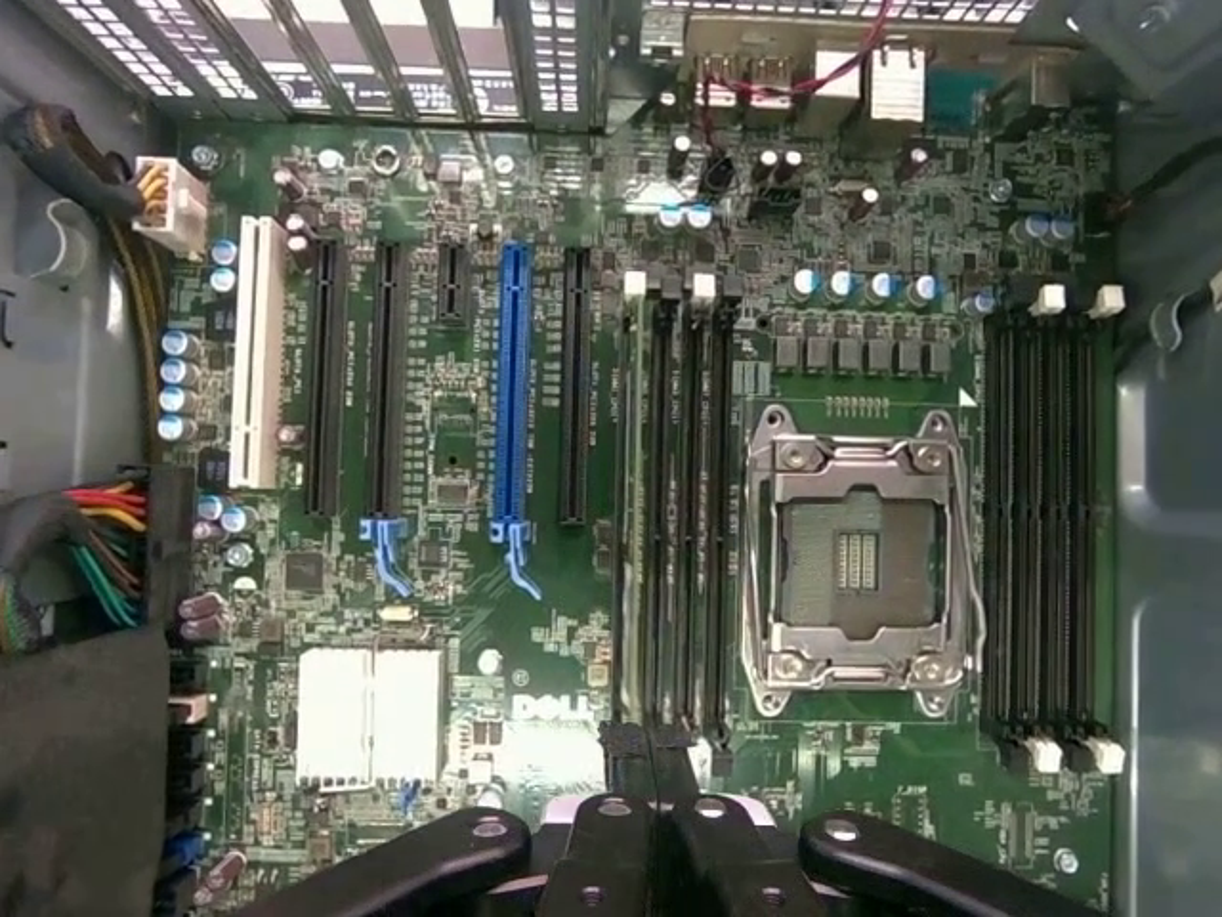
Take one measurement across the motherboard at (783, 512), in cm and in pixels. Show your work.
Physical span ≈ 30.4 cm
Opposite edges: (200, 516), (1110, 510)
Span in pixels = √((1110 − 200)² + (516 − 510)²) = 910 px
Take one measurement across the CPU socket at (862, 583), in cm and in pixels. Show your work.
Physical span ≈ 8.3 cm
Opposite edges: (862, 438), (862, 688)
Span in pixels = 688 − 438 = 250 px
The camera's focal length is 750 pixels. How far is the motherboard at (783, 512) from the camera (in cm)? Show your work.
Distance from the camera = focal length × physical span / span in pixels = 750 × 30.4 / 910 = 25.1 cm
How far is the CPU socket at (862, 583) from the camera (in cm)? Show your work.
Distance from the camera = focal length × physical span / span in pixels = 750 × 8.3 / 250 = 24.9 cm
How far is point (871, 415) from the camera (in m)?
0.25
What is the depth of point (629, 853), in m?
0.09
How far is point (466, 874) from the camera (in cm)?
8.4
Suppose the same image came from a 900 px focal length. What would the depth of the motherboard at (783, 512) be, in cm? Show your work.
Distance from the camera = focal length × physical span / span in pixels = 900 × 30.4 / 910 = 30.1 cm
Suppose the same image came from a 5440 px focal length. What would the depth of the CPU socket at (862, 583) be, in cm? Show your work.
Distance from the camera = focal length × physical span / span in pixels = 5440 × 8.3 / 250 = 180.6 cm
